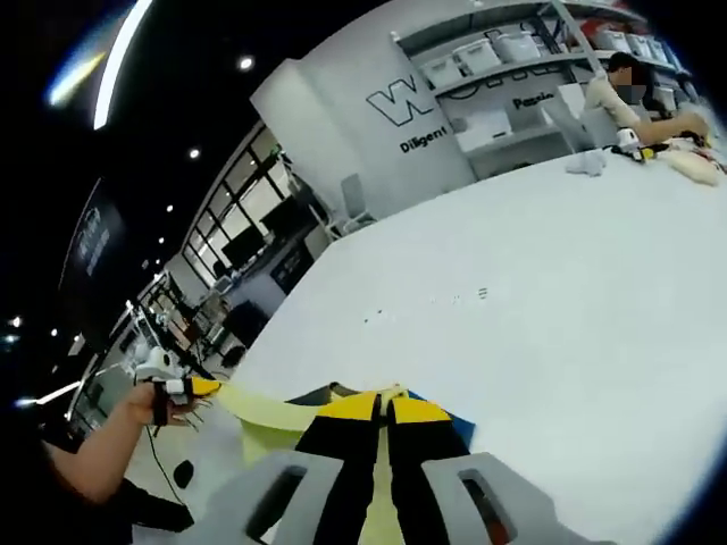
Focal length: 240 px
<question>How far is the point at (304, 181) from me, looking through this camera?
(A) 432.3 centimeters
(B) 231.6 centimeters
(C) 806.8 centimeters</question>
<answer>B</answer>
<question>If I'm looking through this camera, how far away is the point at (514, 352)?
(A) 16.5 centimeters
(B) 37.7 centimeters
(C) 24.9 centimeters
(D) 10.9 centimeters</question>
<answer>C</answer>
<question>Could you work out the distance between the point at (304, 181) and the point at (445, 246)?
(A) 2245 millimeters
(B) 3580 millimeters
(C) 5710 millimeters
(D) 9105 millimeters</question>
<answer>A</answer>
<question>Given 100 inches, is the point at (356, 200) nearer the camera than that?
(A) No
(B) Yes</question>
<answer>B</answer>
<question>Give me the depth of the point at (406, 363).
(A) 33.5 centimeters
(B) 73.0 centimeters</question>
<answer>A</answer>
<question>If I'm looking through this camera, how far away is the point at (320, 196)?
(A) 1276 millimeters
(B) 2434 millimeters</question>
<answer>B</answer>
